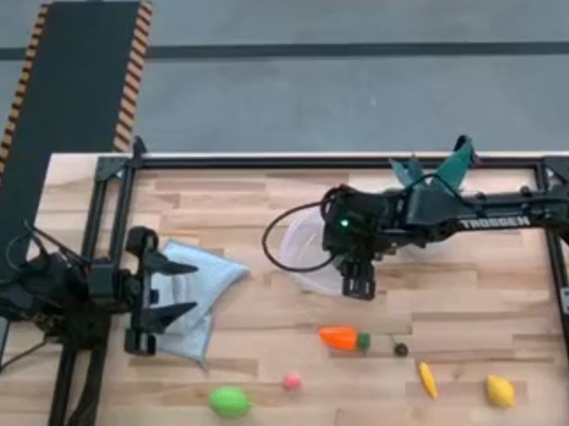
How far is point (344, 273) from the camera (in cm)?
92.7
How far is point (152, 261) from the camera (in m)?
0.81
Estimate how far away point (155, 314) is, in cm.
78.4
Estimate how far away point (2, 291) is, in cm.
83.7
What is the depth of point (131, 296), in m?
0.81
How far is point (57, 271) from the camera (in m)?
0.76
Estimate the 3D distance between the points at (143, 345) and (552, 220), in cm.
57.0
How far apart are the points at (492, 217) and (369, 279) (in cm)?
26.3
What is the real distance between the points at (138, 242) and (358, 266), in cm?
35.6
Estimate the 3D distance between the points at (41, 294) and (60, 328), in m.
0.17
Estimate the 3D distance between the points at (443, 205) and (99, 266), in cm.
47.6
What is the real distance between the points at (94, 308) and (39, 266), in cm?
9.7
